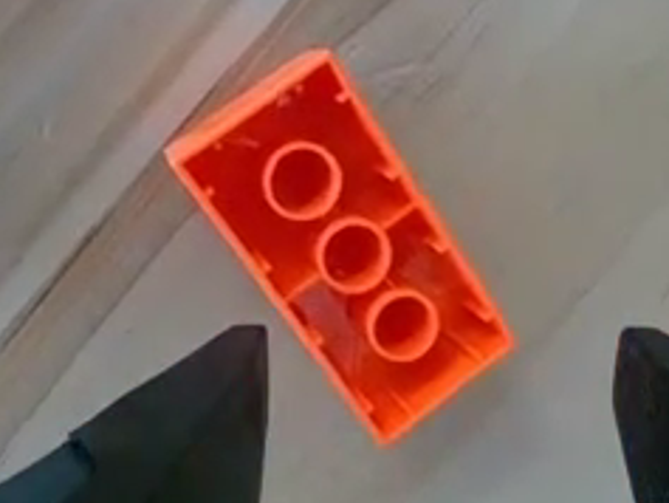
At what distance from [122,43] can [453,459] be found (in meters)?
0.108

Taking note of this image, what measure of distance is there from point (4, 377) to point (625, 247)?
0.128 metres

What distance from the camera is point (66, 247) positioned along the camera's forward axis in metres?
0.169

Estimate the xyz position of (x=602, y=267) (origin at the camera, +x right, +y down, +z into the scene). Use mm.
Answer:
(58, 3, 196)

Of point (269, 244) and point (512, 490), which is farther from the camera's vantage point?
point (512, 490)

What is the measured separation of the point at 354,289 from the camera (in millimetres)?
159

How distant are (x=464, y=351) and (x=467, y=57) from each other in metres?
0.058

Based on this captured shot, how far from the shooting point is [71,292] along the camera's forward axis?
17.1cm

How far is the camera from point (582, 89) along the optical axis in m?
0.186

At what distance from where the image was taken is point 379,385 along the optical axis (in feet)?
0.547

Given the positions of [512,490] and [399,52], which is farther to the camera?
[512,490]

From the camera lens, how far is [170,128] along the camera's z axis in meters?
0.169

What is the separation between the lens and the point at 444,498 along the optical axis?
19.9 centimetres

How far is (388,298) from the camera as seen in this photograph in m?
0.161

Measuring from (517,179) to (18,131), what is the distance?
0.318 feet

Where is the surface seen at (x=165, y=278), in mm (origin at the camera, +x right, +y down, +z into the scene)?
(-32, 5, 174)

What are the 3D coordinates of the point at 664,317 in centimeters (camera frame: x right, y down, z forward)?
(7.4, 1.5, 20.2)

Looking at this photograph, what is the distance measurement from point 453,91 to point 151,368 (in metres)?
0.080

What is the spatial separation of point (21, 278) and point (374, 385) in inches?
2.63

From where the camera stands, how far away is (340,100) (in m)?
0.152
